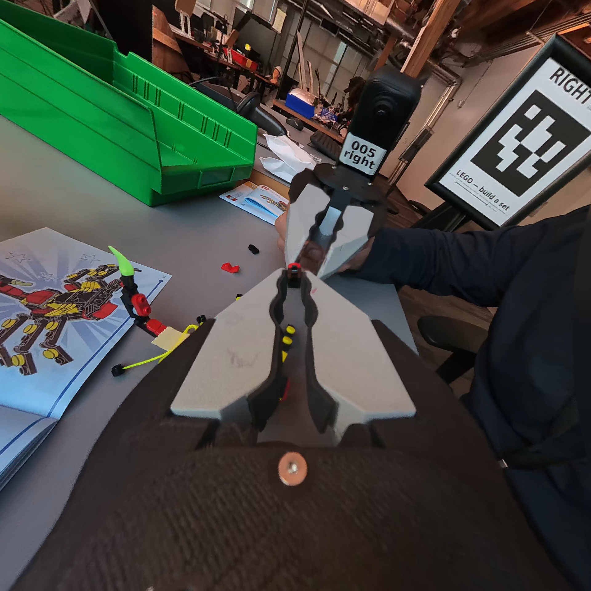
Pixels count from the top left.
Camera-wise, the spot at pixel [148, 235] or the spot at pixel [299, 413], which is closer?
spot at pixel [299, 413]

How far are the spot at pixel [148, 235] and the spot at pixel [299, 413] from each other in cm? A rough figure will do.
23

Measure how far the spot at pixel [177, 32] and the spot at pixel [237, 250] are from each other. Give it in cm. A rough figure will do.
334

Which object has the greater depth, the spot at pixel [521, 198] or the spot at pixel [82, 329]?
spot at pixel [521, 198]

